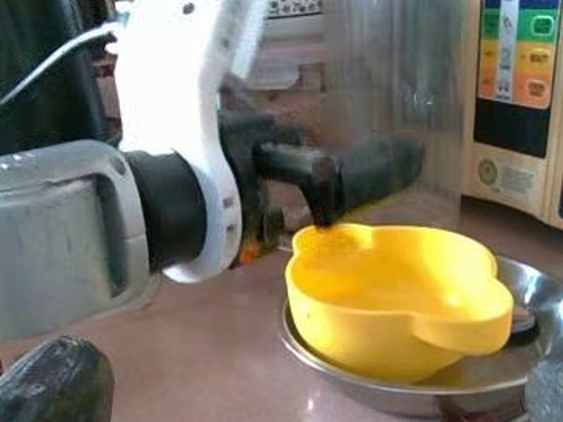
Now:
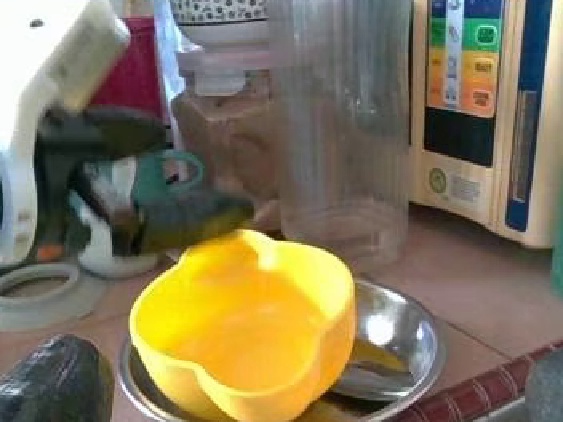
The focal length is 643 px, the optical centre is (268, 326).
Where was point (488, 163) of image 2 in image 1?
[542, 154]
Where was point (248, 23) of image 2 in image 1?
[303, 17]
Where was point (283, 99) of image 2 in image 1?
[336, 92]
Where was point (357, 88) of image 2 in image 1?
[414, 80]
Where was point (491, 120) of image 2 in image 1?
[546, 111]
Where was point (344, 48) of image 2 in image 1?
[401, 41]
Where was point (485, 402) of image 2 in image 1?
hidden
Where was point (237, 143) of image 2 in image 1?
hidden
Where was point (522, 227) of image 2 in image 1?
out of view
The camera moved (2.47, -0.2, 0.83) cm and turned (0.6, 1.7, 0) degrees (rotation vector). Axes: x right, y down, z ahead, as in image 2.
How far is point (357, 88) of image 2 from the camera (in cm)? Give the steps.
In image 1: (414, 80)
Lens distortion: small
Corrected for the turn = (414, 80) rotated by (-0.6, -1.7, 0) degrees = (394, 89)
Disparity in x = 394 − 357 = 37 px
Pixels from centre = 394 − 268 = 126 px
Depth = (focal length × move right − pixels from centre × move ahead) ÷ disparity = (643 × 2.47 − 126 × 0.83) ÷ 37 = (1588.21 − 104.58) ÷ 37 = 1483.63 ÷ 37 = 40.1 cm
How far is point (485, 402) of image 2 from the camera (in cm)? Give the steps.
In image 1: hidden, so can't triangulate
Estimated depth ≈ 33.3 cm
